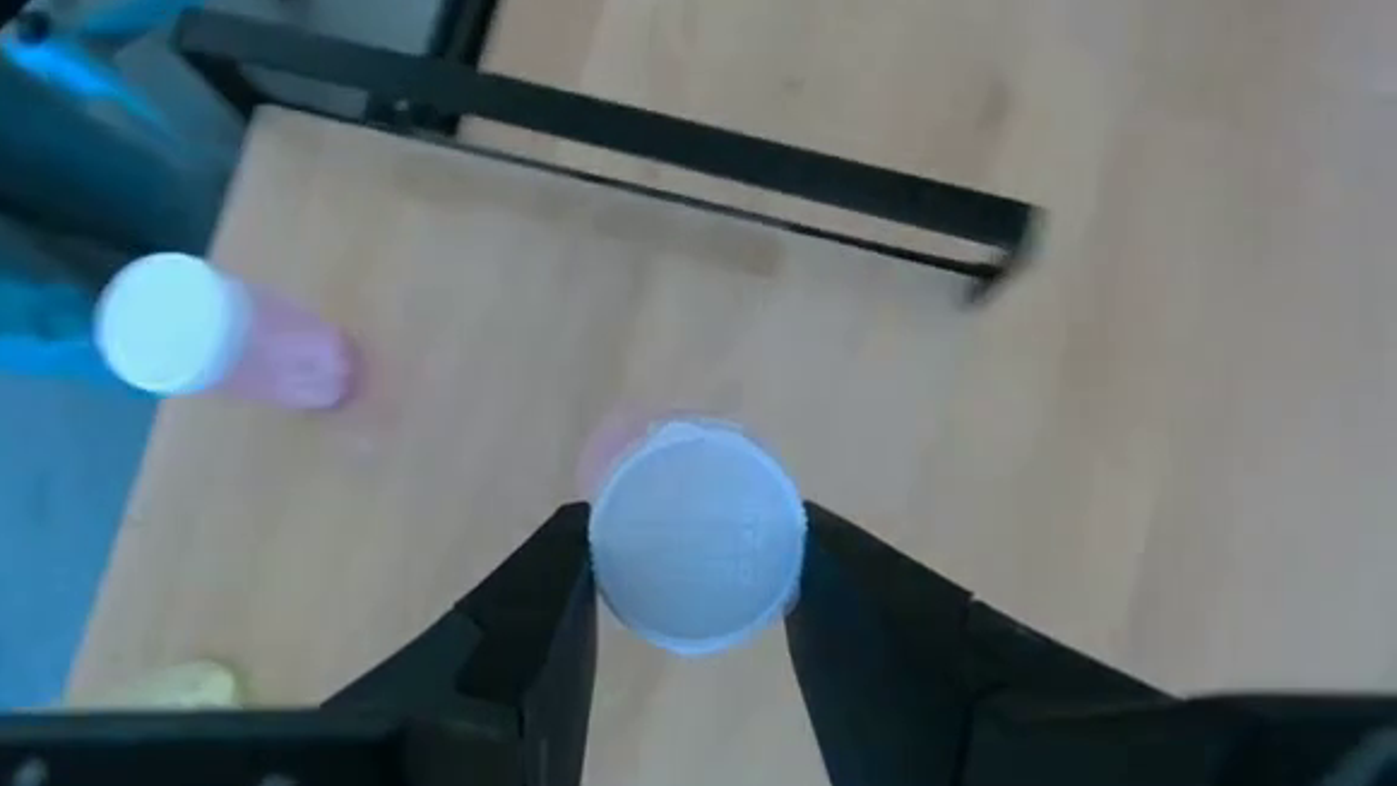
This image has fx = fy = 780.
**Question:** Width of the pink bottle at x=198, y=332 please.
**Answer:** 2.3 centimeters

